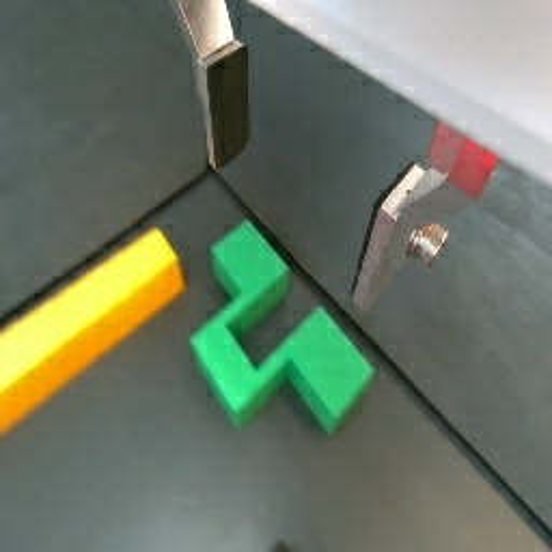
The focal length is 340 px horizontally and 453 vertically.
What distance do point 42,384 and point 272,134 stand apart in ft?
0.904

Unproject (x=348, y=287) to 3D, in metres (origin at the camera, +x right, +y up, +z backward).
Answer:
(0.074, -0.007, -0.316)

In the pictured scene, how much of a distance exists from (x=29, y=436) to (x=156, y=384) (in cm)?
10.0

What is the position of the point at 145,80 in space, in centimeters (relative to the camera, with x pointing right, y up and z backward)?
(-13.4, 16.1, -36.3)

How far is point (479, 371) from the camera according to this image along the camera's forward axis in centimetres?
26.0

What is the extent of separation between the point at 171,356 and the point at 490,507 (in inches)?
10.55

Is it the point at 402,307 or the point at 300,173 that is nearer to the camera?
the point at 402,307

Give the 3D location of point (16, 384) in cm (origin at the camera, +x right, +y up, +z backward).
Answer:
(-19.2, -6.0, -25.3)

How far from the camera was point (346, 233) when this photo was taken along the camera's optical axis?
0.318 m

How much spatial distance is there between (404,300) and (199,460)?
19.5 centimetres

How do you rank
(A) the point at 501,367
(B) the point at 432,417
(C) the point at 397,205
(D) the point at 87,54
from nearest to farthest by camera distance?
(C) the point at 397,205 < (A) the point at 501,367 < (B) the point at 432,417 < (D) the point at 87,54

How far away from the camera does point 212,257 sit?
0.354 m

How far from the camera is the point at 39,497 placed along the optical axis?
24.6 cm

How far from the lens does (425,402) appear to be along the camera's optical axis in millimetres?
285

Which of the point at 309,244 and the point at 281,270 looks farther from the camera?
the point at 309,244

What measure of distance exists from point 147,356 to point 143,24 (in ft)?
0.868

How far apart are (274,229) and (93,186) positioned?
18.8 cm

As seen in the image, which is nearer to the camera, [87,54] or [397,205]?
[397,205]

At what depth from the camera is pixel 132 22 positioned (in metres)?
0.352

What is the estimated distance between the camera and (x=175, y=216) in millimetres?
380

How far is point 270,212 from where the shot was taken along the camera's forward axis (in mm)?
362

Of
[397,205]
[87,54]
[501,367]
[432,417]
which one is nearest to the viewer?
[397,205]

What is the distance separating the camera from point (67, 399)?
0.919ft
